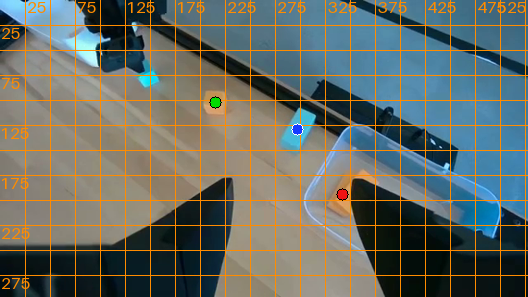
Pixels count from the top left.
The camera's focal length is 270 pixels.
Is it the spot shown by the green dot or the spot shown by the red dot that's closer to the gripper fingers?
The spot shown by the red dot.
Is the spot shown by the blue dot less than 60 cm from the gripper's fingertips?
Yes.
